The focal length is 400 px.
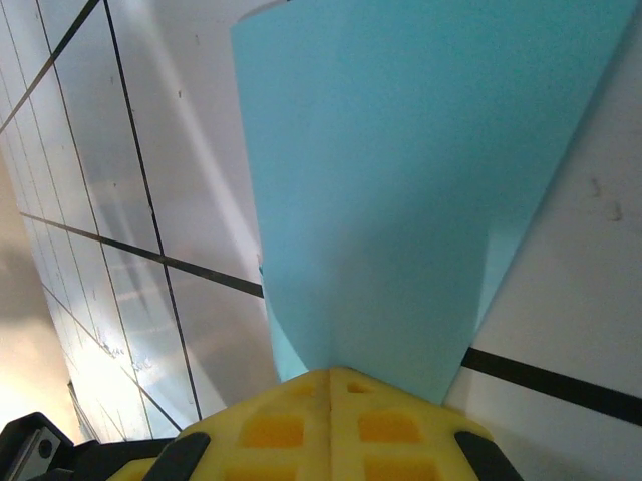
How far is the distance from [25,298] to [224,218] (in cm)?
65.7

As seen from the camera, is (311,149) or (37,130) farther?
(37,130)

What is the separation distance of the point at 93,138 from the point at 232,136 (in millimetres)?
128

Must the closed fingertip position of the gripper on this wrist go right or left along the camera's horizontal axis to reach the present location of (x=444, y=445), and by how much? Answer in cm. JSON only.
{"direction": "right", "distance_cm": 1.7}

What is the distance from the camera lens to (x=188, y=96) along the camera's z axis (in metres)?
0.113

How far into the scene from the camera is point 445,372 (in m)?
0.070

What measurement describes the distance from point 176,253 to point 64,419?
0.702 metres

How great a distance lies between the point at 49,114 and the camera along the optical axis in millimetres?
250

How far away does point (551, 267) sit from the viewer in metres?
0.053

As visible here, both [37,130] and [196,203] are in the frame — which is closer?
[196,203]

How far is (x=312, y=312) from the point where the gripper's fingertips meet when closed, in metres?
0.019

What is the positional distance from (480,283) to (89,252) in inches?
10.69

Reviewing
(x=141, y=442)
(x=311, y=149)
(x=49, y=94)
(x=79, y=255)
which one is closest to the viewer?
(x=311, y=149)

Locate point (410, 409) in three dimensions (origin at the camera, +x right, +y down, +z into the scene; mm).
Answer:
(16, 29, 70)

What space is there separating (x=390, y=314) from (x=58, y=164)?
0.921 ft

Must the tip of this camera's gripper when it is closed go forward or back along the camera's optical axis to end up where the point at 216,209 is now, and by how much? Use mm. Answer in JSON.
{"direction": "forward", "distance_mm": 25}

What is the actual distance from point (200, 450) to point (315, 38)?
0.072 meters

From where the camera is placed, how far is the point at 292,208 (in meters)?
0.090

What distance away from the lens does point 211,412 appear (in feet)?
0.551

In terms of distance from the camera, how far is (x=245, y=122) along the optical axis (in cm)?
9.5

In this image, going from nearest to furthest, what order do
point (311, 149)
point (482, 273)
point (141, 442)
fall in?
point (482, 273), point (311, 149), point (141, 442)

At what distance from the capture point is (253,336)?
4.79 inches

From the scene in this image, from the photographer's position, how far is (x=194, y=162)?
12.0 cm

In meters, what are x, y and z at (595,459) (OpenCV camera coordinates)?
(0.038, 0.030, 0.055)

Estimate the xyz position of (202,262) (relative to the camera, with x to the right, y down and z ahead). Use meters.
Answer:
(-0.040, 0.006, 0.135)

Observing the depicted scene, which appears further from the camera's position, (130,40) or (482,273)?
(130,40)

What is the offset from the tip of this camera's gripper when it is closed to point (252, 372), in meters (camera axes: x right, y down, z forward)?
(-0.024, 0.007, 0.036)
